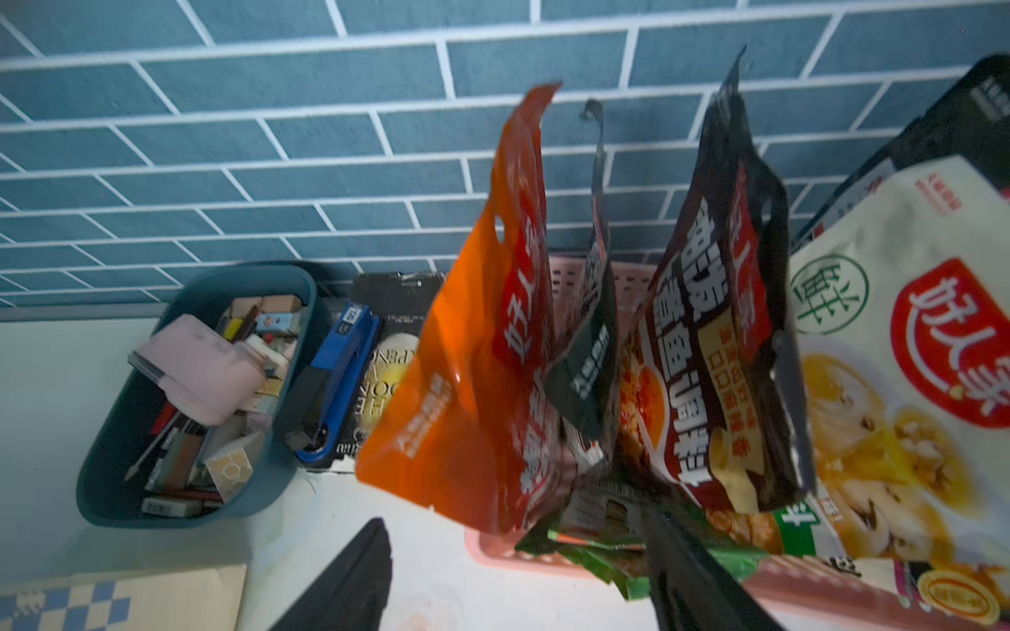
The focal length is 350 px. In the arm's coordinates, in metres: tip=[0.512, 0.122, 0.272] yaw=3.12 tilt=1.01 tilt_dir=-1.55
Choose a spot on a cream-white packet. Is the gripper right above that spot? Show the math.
Cream-white packet: at (901, 355)
Going straight down, the gripper lands at: (528, 549)
Offset right in the picture ≈ 0.209 m
Offset up in the picture ≈ 0.087 m
Picture right, in the arm's axes = (cos(yaw), sin(yaw)) = (cos(3.12), sin(3.12)) = (-1.000, 0.022)
Picture up, in the arm's axes = (-sin(yaw), cos(yaw)) = (-0.022, -1.000)
Move = offset right × picture right + offset up × picture up = 0.209 × (-1.000, 0.022) + 0.087 × (-0.022, -1.000) = (-0.211, -0.082) m
New position = tip + move = (0.512, 0.122) + (-0.211, -0.082) = (0.301, 0.040) m
Length of the move = √((-0.211)² + (-0.082)²) = 0.226 m
Lined up (within 0.02 m)? 0.226 ≥ 0.02, so no
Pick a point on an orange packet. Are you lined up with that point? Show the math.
Orange packet: at (464, 409)
Going straight down, the gripper lands at: (528, 549)
Offset right in the picture ≈ -0.017 m
Offset up in the picture ≈ 0.035 m
Picture right, in the arm's axes = (cos(yaw), sin(yaw)) = (cos(3.12), sin(3.12)) = (-1.000, 0.022)
Picture up, in the arm's axes = (-sin(yaw), cos(yaw)) = (-0.022, -1.000)
Move = offset right × picture right + offset up × picture up = -0.017 × (-1.000, 0.022) + 0.035 × (-0.022, -1.000) = (0.016, -0.035) m
New position = tip + move = (0.512, 0.122) + (0.016, -0.035) = (0.528, 0.087) m
Length of the move = √(0.016² + (-0.035)²) = 0.038 m
Lined up (within 0.02 m)? 0.038 ≥ 0.02, so no
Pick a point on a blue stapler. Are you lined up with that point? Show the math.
Blue stapler: at (339, 376)
Going straight down, the gripper lands at: (528, 549)
Offset right in the picture ≈ -0.184 m
Offset up in the picture ≈ 0.134 m
Picture right, in the arm's axes = (cos(yaw), sin(yaw)) = (cos(3.12), sin(3.12)) = (-1.000, 0.022)
Picture up, in the arm's axes = (-sin(yaw), cos(yaw)) = (-0.022, -1.000)
Move = offset right × picture right + offset up × picture up = -0.184 × (-1.000, 0.022) + 0.134 × (-0.022, -1.000) = (0.181, -0.138) m
New position = tip + move = (0.512, 0.122) + (0.181, -0.138) = (0.693, -0.016) m
Length of the move = √(0.181² + (-0.138)²) = 0.228 m
Lined up (within 0.02 m)? 0.228 ≥ 0.02, so no
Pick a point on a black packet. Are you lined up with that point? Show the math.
Black packet: at (721, 339)
Going straight down, the gripper lands at: (528, 549)
Offset right in the picture ≈ 0.117 m
Offset up in the picture ≈ 0.099 m
Picture right, in the arm's axes = (cos(yaw), sin(yaw)) = (cos(3.12), sin(3.12)) = (-1.000, 0.022)
Picture up, in the arm's axes = (-sin(yaw), cos(yaw)) = (-0.022, -1.000)
Move = offset right × picture right + offset up × picture up = 0.117 × (-1.000, 0.022) + 0.099 × (-0.022, -1.000) = (-0.119, -0.096) m
New position = tip + move = (0.512, 0.122) + (-0.119, -0.096) = (0.393, 0.026) m
Length of the move = √((-0.119)² + (-0.096)²) = 0.153 m
Lined up (within 0.02 m)? 0.153 ≥ 0.02, so no
